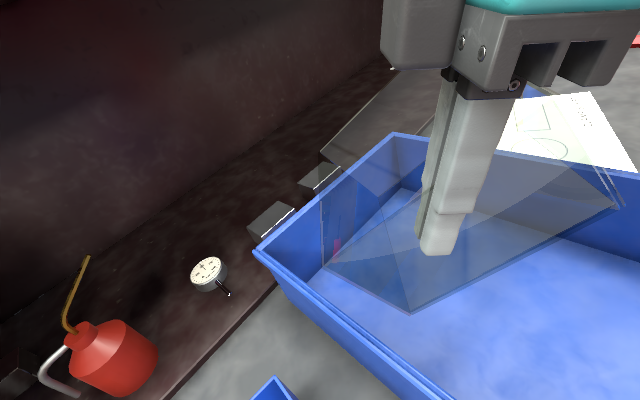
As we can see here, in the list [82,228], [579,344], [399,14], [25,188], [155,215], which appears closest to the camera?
[399,14]

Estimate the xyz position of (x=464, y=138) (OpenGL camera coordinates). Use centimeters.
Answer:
(6.2, 2.6, -12.6)

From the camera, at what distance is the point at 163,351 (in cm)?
42.4

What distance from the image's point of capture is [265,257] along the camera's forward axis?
0.36 metres

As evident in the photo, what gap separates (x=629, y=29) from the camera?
0.08 m

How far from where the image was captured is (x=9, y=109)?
0.51 meters

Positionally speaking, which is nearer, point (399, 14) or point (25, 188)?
point (399, 14)

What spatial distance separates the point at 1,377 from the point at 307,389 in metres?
0.45

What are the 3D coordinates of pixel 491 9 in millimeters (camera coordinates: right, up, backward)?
(49, 54, -84)

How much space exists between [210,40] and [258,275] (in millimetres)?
597

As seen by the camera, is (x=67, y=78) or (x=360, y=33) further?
(x=360, y=33)

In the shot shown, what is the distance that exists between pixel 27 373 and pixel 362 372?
0.50 metres

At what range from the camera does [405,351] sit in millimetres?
343

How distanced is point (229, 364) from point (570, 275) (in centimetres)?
44.8

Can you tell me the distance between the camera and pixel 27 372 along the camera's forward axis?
0.43 meters

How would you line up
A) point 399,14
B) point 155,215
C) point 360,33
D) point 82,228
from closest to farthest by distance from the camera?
point 399,14
point 82,228
point 155,215
point 360,33

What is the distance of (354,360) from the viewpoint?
1.167 ft

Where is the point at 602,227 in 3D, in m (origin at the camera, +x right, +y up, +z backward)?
(0.337, -0.033, -0.350)

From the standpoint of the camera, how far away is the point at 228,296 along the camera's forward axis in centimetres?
45.4

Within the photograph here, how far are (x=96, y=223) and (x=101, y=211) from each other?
29 millimetres

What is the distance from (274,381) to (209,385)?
0.472ft

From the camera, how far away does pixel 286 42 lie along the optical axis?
34.70 inches
